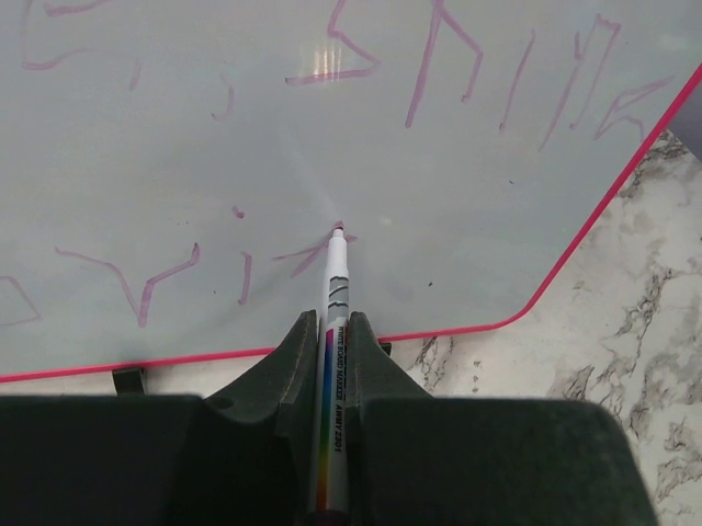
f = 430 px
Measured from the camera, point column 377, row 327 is 0.262 meters away.
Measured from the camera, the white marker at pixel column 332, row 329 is 0.134 meters away.
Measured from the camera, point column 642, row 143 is 0.199 meters away.
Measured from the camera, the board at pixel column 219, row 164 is 0.154 meters away.
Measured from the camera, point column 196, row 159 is 0.150 meters away.
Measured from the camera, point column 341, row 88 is 0.144 meters away.
